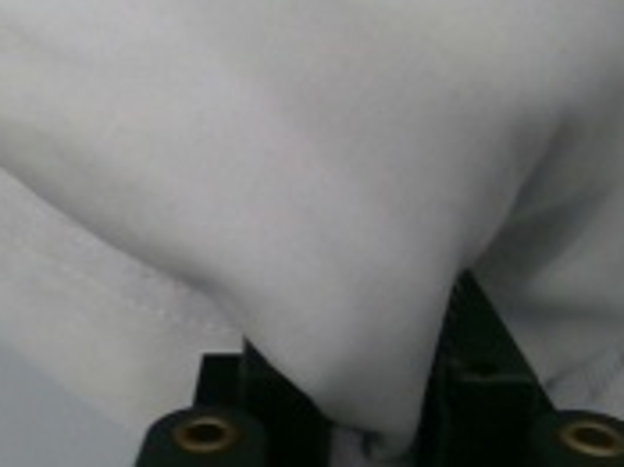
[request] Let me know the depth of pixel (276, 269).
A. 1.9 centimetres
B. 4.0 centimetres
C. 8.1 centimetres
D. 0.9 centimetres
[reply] C
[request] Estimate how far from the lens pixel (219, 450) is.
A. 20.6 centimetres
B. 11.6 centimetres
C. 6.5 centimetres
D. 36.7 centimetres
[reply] C
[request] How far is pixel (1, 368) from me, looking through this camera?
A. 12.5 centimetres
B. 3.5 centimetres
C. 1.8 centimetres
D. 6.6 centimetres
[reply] A
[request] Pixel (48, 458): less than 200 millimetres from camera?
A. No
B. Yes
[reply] B
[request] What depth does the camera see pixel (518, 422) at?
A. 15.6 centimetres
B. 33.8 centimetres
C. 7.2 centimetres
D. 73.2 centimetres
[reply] C
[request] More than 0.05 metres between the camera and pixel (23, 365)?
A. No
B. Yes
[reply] B
